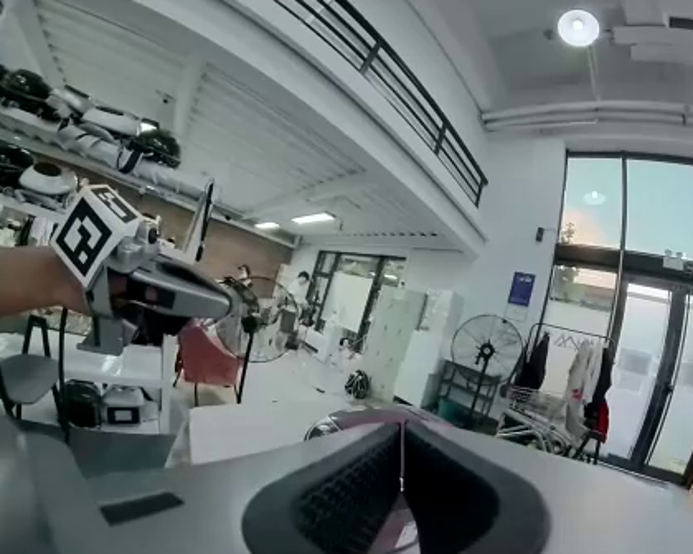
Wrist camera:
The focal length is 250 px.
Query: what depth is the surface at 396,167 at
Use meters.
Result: 2.165 m
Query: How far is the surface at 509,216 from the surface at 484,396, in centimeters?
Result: 262.6 cm
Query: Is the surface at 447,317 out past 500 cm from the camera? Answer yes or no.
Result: no
